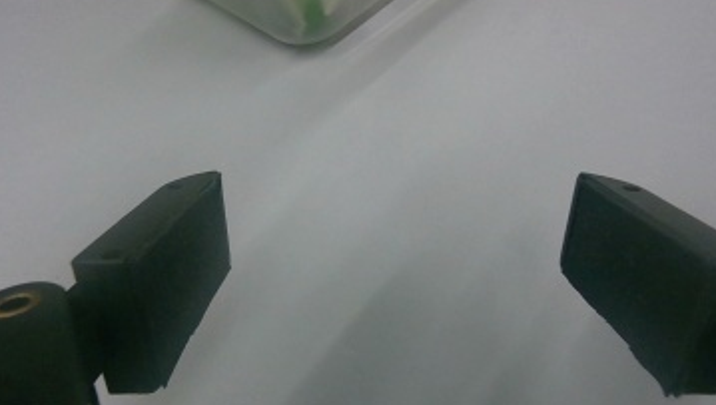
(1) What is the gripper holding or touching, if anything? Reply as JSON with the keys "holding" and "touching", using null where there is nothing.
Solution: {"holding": null, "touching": null}
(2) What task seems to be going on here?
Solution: Unclear; perhaps approaching a container.
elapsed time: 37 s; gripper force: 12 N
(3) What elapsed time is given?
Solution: 37 s
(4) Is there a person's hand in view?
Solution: No, none in view.
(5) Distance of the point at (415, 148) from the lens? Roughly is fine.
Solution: Around 16 cm
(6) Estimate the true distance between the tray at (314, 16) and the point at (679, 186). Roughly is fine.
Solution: Around 15 cm
